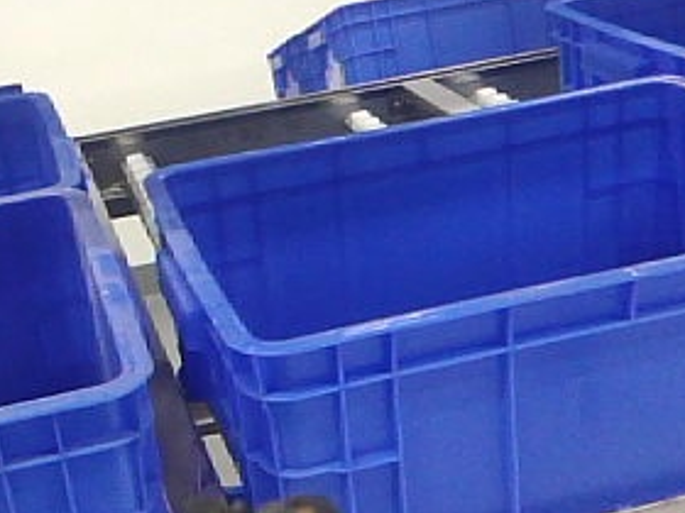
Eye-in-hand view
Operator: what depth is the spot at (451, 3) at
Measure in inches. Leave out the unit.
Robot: 74.1
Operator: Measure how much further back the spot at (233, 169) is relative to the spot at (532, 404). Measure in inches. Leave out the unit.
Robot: 8.7
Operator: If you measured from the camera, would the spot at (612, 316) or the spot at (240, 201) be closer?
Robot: spot at (612, 316)
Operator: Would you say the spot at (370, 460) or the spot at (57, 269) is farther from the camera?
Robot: spot at (57, 269)
